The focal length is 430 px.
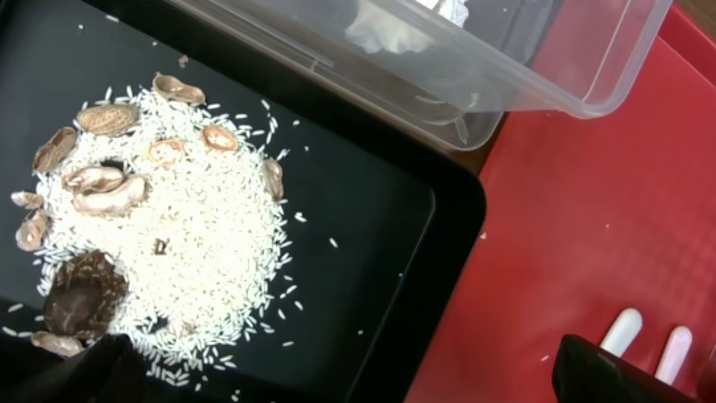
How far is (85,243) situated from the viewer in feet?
0.688

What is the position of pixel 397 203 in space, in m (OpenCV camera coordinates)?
(0.024, 0.001, 0.263)

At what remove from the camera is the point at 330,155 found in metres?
0.248

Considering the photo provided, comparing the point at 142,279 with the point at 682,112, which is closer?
the point at 142,279

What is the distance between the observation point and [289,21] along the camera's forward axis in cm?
23.0

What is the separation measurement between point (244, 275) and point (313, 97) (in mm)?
104

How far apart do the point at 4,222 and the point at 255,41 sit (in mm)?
152

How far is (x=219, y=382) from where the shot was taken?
0.240m

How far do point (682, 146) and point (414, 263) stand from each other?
0.238 m

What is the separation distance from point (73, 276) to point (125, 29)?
12.3cm

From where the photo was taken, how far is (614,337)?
0.323 metres

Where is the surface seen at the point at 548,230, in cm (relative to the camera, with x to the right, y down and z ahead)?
(13.2, 2.0, 30.0)

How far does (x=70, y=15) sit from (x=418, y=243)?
22.1 centimetres

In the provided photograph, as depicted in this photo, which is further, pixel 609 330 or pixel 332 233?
pixel 609 330

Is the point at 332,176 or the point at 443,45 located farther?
the point at 332,176

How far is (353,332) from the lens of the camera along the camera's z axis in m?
0.262

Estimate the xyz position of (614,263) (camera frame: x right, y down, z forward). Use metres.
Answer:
(0.191, 0.046, 0.321)

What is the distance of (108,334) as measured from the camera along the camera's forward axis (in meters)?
0.218

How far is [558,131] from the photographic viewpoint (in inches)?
11.65

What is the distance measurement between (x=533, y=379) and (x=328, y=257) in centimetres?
18.0

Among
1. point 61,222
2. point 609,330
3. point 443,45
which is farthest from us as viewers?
point 609,330

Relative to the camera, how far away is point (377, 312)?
265 mm

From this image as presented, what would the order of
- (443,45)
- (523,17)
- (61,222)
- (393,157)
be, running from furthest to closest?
(523,17) > (393,157) > (61,222) > (443,45)
